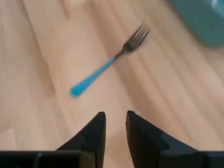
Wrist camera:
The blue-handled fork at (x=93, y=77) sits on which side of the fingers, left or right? Left
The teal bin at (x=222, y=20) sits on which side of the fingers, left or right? Right
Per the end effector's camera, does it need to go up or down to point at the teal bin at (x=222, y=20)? Up
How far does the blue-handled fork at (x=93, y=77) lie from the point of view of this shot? 0.28 m
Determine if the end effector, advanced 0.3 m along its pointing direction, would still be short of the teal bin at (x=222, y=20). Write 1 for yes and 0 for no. 0
